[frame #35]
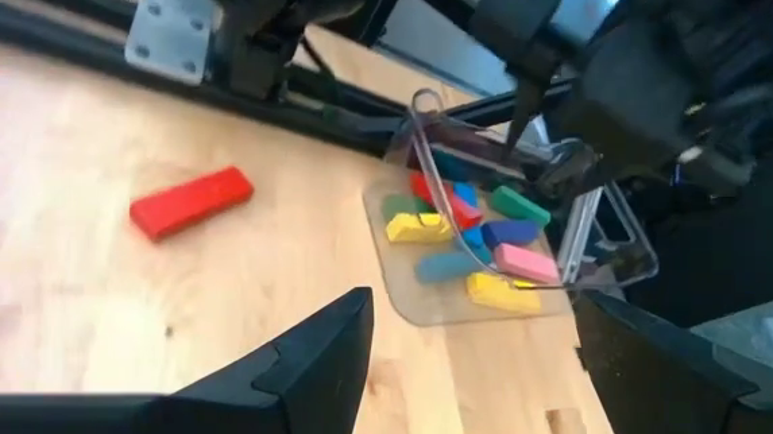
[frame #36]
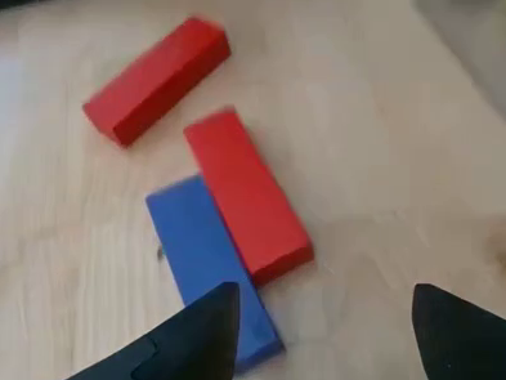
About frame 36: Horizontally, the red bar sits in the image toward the left.
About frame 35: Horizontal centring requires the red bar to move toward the right.
